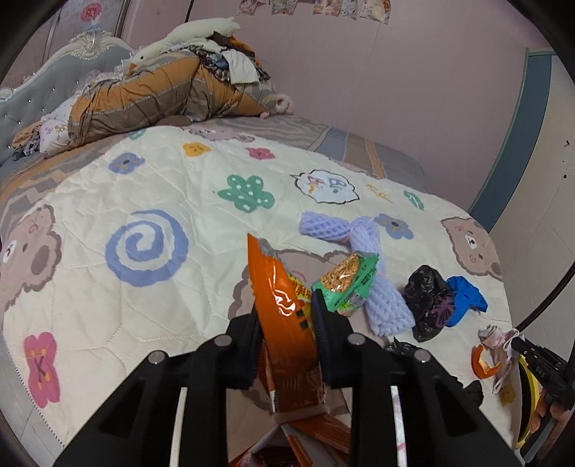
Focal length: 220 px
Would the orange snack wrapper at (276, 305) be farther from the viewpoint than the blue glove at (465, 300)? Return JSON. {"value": false}
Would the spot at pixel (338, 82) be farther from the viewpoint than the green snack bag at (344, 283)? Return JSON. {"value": true}
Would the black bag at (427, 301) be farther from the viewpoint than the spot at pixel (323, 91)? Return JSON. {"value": false}
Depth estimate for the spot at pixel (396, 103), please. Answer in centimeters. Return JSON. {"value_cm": 119.0}
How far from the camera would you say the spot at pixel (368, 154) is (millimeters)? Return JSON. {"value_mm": 1063}
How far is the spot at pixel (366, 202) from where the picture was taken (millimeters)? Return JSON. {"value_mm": 458}
